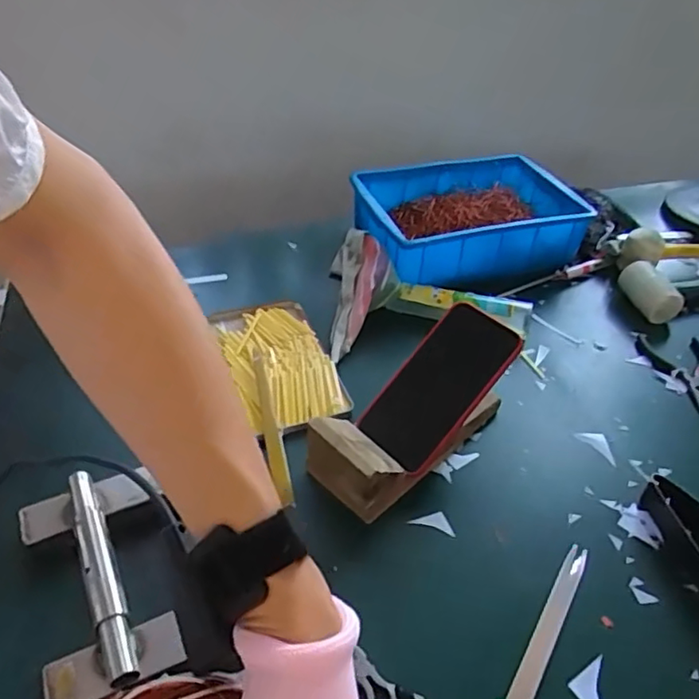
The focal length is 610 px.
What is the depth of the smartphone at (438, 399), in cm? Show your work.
Edge pixels: (495, 319), (386, 453)
Real span across the line of sight ≈ 16.3 cm
Apparent span = √((495 - 386)² + (453 - 319)²) = 173 px
Distance = focal length · real span / apparent span = 610 · 16.3 / 173 = 57.5 cm
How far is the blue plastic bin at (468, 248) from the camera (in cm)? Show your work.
Edge pixels: (356, 227), (587, 202)
Real span across the line of sight ≈ 32.9 cm
Apparent span = √((587 - 356)² + (227 - 202)²) = 232 px
Distance = focal length · real span / apparent span = 610 · 32.9 / 232 = 86.5 cm
